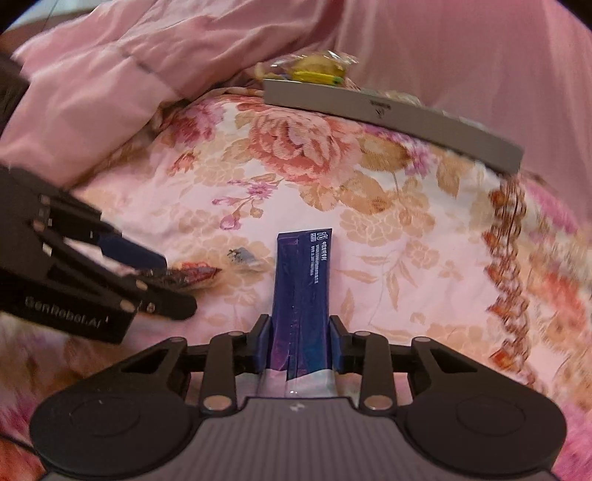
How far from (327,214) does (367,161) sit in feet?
0.282

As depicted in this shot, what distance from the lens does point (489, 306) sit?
0.181 m

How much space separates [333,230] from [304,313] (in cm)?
11.8

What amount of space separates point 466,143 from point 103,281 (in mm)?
339

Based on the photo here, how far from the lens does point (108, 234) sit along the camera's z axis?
147 mm

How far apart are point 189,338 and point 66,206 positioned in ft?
0.387

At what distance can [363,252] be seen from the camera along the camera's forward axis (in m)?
0.220

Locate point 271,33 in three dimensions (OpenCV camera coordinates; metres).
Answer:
(-0.050, -0.410, 0.376)

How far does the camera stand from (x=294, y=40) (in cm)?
41.0

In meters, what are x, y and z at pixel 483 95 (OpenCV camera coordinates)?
(0.361, -0.316, 0.375)

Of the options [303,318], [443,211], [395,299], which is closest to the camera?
[303,318]

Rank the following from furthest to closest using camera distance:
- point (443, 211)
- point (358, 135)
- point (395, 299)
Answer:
point (358, 135), point (443, 211), point (395, 299)

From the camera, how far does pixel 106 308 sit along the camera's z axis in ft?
0.280

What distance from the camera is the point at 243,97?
375 mm

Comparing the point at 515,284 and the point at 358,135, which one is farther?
the point at 358,135

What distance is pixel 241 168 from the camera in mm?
306

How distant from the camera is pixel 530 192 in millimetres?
228

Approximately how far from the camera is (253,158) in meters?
0.313

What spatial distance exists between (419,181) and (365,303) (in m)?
0.163

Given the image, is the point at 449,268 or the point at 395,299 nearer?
the point at 395,299

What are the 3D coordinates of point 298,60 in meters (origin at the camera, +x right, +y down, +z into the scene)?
(0.000, -0.261, 0.297)

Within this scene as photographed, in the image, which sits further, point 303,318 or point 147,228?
point 147,228

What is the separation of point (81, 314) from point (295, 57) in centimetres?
37.0
